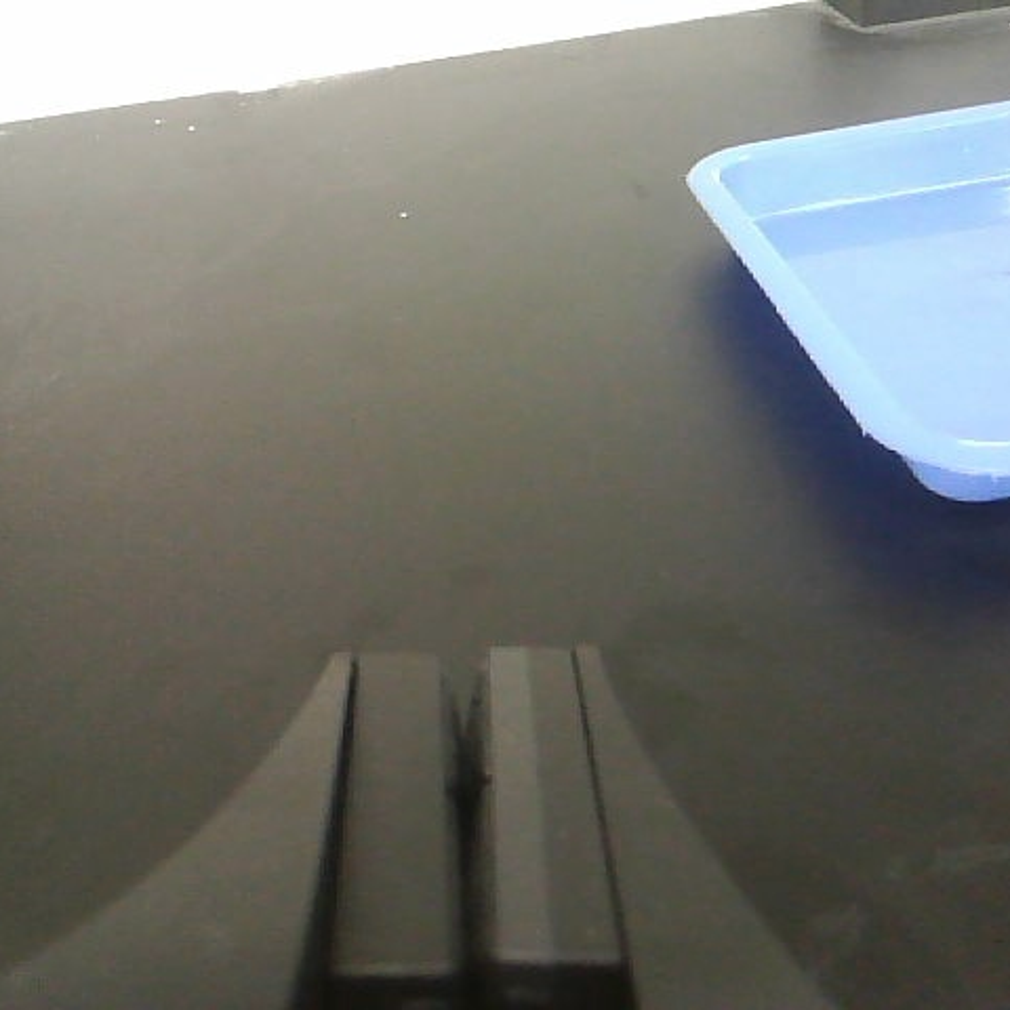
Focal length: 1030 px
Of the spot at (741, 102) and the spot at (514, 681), the spot at (514, 681) is higher.
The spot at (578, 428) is 0 millimeters above the table.
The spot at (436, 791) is 141 millimeters above the table.
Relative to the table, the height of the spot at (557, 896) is 146 millimeters.
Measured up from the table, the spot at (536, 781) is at 142 millimeters.
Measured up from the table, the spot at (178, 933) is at 155 millimeters.
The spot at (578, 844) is 144 millimeters above the table.
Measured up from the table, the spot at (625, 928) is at 149 millimeters.
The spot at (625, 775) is 140 millimeters above the table.
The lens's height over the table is 217 millimeters.
